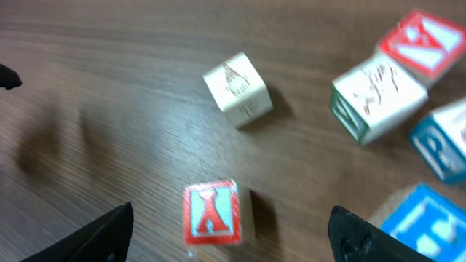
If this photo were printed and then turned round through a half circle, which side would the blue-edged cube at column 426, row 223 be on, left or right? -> Left.
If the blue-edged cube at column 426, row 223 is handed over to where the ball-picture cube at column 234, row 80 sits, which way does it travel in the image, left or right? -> Left.
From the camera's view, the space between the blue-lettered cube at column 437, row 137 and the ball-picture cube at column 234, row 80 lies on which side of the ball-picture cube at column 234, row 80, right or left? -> Right.
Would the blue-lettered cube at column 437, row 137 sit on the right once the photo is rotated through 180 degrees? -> No.
